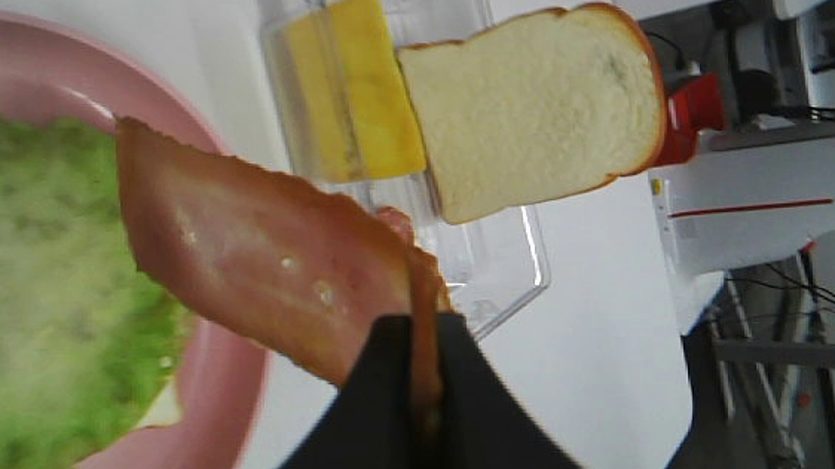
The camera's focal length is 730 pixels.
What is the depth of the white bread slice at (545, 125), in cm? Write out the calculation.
Physical size ≈ 9.7 cm
Endpoints: (516, 18), (565, 194)
Size in pixels = sqrt((565 - 516)^2 + (194 - 18)^2) = 183 px
Distance = focal length * physical size / size in pixels = 730 * 9.7 / 183 = 38.7 cm
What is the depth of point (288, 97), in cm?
35.7
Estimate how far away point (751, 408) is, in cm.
336.7
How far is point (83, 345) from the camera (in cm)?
24.4
